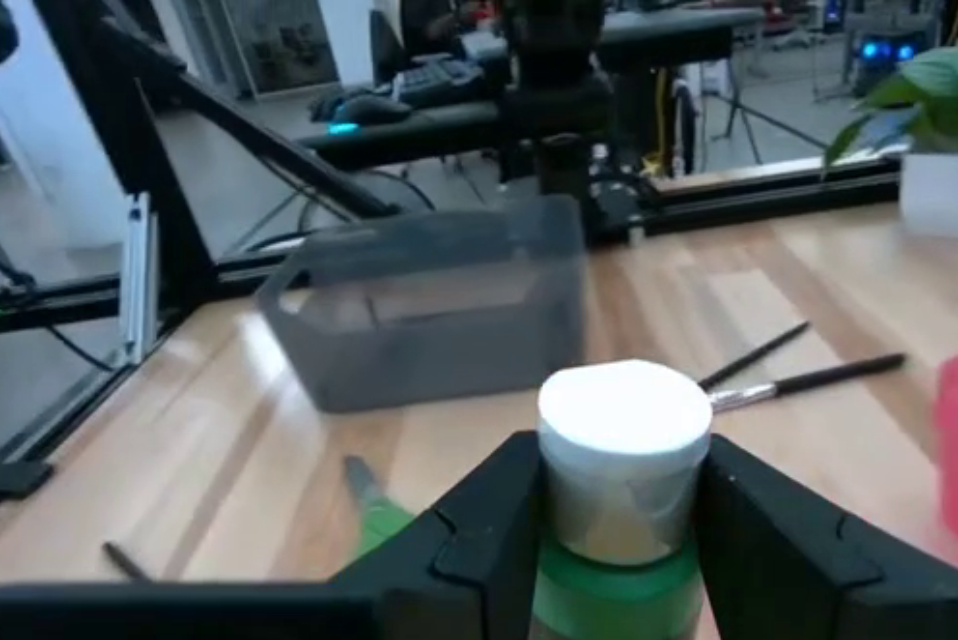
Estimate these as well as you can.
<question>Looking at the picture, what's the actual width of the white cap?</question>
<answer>22 millimetres</answer>
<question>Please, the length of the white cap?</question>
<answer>32 millimetres</answer>
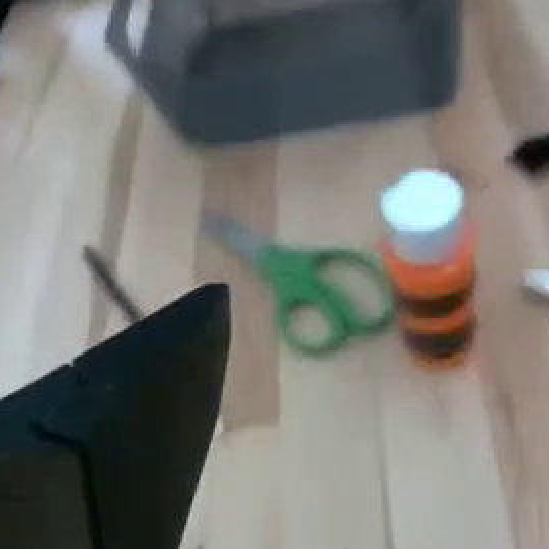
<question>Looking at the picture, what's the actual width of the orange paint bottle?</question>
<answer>31 millimetres</answer>
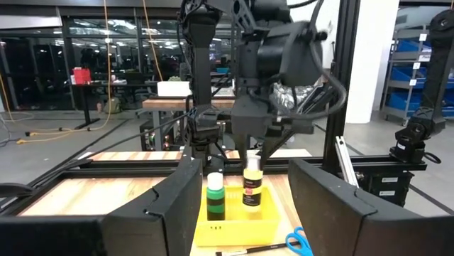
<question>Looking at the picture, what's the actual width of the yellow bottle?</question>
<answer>31 millimetres</answer>
